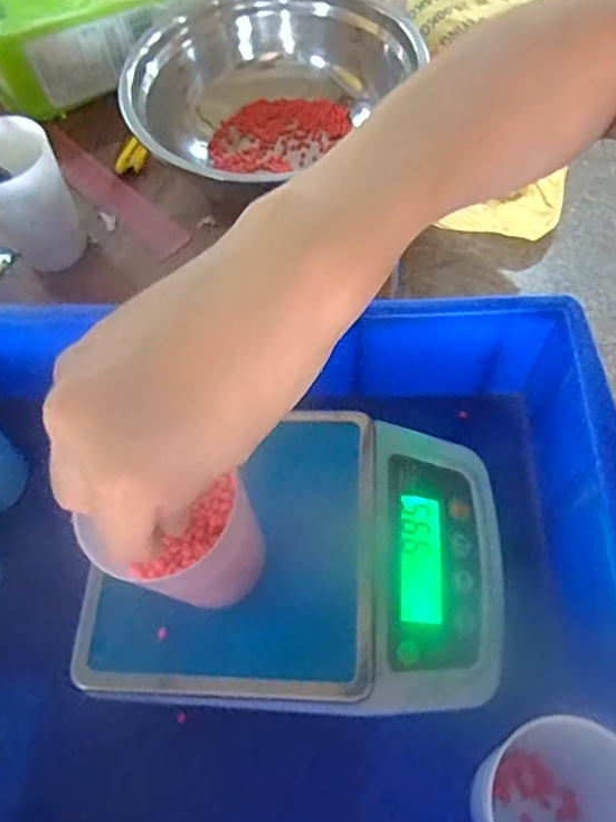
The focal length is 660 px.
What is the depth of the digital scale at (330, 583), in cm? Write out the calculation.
Opposite edges: (74, 534), (499, 534)
Actual span ≈ 22.9 cm
Span in the image = 499 − 74 = 425 px
Depth = focal length × actual span ÷ span in the image = 660 × 22.9 ÷ 425 = 35.6 cm
